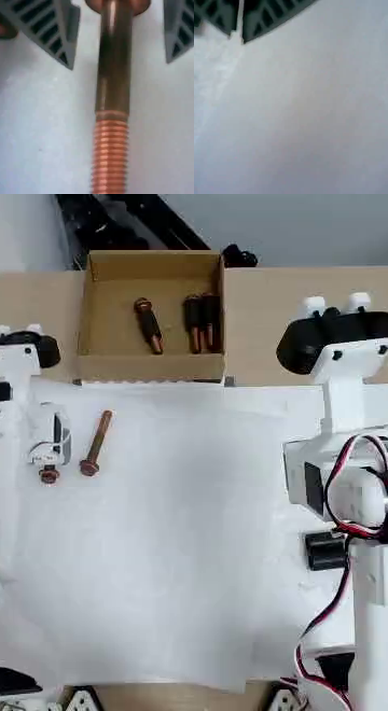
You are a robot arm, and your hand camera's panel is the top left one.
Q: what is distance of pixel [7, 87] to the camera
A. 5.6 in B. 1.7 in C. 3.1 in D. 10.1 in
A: A
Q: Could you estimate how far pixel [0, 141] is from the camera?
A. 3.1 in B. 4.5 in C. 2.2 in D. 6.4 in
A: D
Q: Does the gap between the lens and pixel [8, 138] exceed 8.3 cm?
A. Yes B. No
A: A
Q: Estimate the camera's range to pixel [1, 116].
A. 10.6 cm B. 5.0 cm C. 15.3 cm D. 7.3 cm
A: C
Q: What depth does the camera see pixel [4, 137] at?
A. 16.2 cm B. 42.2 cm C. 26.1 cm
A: A
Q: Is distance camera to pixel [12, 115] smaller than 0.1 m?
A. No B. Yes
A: A
